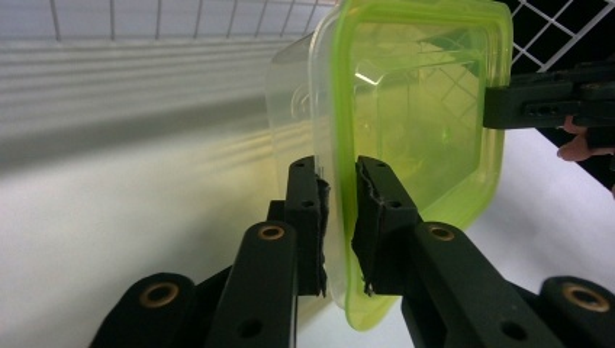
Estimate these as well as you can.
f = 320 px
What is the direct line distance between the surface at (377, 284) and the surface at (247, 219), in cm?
Approx. 7.9 centimeters.
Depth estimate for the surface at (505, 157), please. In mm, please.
Approx. 327 millimeters.
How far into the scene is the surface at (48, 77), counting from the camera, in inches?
Approx. 5.9 inches.
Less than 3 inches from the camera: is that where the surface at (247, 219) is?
No.
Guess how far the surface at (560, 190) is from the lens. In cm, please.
Approx. 33.2 centimeters.
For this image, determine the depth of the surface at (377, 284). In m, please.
Approx. 0.082 meters.
